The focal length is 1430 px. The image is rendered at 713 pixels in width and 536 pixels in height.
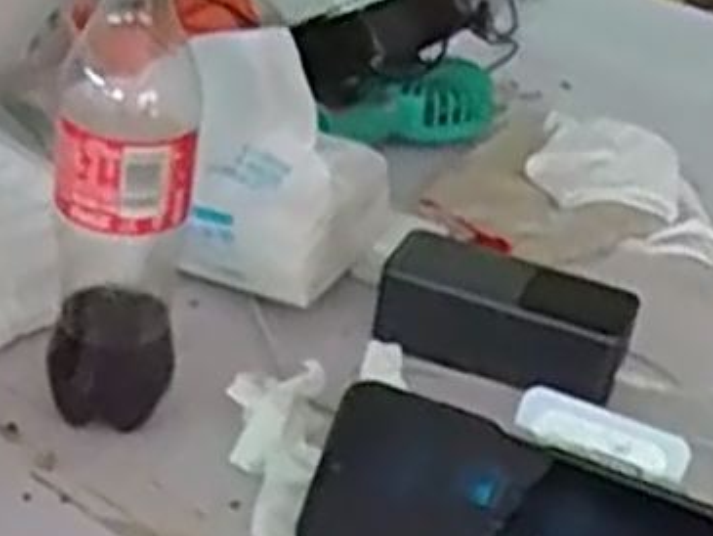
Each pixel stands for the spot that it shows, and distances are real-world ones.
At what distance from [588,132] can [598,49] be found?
0.672 ft

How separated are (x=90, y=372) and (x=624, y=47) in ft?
2.006

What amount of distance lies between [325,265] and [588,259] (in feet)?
0.597

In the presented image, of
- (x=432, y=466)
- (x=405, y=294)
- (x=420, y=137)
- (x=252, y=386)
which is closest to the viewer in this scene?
(x=432, y=466)

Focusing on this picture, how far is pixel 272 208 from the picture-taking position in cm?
75.0

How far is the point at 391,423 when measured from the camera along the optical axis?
60.1 cm

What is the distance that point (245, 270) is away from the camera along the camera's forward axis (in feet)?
2.466

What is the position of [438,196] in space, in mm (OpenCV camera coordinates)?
(50, -43, 885)

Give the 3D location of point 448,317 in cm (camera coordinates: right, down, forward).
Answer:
(4.7, 2.6, 73.9)

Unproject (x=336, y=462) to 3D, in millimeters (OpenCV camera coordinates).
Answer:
(-8, 83, 609)

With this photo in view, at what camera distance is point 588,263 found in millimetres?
859

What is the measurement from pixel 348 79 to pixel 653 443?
46.3 centimetres

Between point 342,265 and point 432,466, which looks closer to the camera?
point 432,466

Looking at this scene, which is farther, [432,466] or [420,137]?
[420,137]

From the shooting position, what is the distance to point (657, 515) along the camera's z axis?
0.591 meters

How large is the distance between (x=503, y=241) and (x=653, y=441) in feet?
0.914

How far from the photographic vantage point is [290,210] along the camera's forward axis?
2.456 ft

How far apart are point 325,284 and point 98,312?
148 mm

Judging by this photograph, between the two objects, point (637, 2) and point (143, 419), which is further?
point (637, 2)

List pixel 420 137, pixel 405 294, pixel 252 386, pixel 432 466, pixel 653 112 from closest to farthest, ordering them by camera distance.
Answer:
pixel 432 466 → pixel 252 386 → pixel 405 294 → pixel 420 137 → pixel 653 112

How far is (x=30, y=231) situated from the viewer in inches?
29.05

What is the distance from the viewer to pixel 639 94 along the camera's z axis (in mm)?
1117

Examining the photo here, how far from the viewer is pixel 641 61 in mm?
1125
